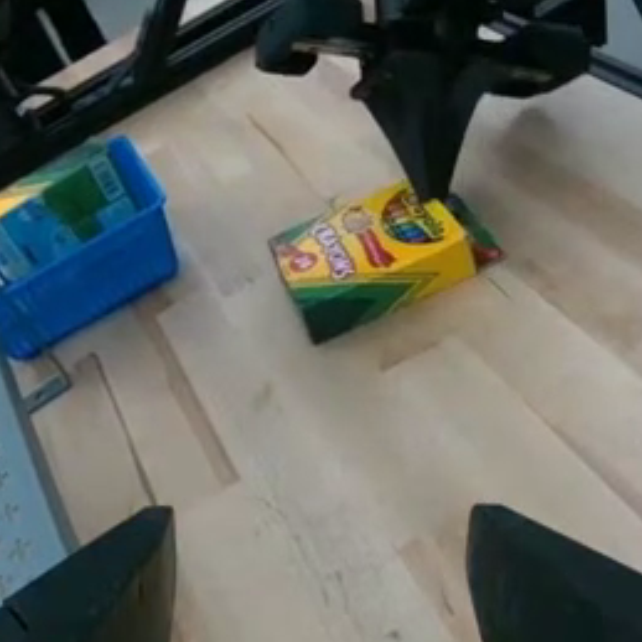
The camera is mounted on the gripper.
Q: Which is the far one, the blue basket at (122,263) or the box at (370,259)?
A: blue basket
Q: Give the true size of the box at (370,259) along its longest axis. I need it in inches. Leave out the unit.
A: 4.3
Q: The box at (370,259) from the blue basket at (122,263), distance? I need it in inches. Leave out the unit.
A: 6.4
